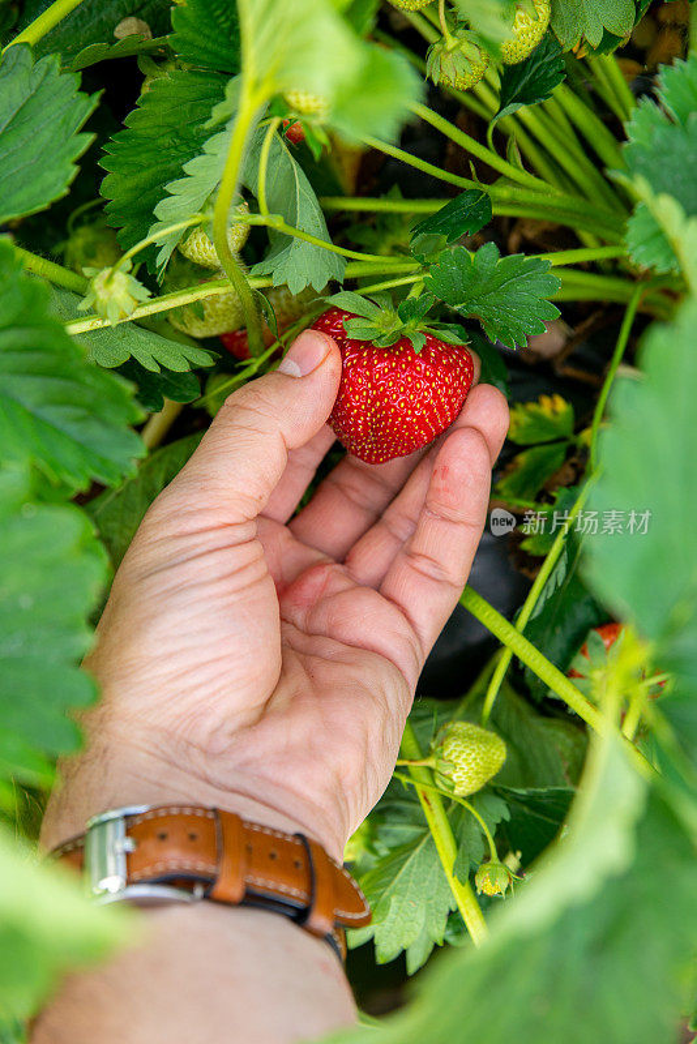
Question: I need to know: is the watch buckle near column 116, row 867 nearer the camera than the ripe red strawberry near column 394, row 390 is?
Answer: Yes.

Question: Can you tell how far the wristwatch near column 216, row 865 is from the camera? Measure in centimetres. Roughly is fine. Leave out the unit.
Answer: 25

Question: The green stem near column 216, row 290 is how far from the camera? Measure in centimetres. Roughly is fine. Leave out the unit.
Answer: 29

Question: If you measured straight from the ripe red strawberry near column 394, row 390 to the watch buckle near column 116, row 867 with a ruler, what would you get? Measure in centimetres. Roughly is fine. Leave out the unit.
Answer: 13

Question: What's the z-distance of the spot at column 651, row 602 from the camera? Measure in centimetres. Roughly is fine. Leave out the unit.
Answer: 21

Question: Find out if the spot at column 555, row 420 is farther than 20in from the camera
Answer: No.

